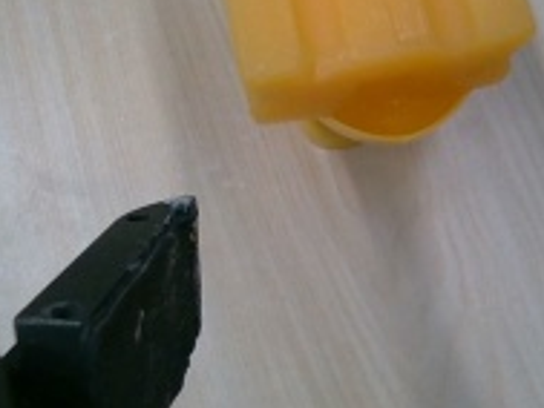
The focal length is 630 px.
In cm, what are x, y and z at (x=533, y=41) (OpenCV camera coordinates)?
(10.3, -6.4, 23.3)

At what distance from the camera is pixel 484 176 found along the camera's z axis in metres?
0.22

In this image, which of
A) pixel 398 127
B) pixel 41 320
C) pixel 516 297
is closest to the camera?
pixel 41 320

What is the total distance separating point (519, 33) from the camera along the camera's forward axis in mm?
142

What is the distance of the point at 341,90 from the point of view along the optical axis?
152 millimetres

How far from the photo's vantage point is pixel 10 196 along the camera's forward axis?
23.2 cm

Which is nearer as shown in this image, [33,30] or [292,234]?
[292,234]

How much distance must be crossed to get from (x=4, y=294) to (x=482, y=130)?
6.95 inches

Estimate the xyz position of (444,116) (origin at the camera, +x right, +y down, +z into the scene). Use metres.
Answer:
(0.048, -0.024, 0.167)

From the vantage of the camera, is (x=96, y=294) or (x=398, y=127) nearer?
(x=96, y=294)

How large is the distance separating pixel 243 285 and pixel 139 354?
0.14 meters

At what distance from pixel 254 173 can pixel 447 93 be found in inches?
3.31

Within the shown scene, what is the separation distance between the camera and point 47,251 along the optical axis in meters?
0.23

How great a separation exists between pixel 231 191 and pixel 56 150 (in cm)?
6.5

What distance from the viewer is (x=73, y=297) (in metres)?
0.07

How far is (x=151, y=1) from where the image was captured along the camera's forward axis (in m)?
0.25

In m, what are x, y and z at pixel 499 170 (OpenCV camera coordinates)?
(0.083, -0.012, 0.221)

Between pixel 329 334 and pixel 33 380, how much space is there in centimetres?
14.9

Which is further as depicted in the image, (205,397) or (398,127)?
(205,397)

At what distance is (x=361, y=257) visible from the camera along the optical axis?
0.708 feet

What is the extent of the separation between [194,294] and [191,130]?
0.457 feet

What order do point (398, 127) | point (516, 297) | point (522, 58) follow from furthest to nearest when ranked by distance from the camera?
point (522, 58)
point (516, 297)
point (398, 127)

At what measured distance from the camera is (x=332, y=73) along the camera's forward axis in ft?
0.47
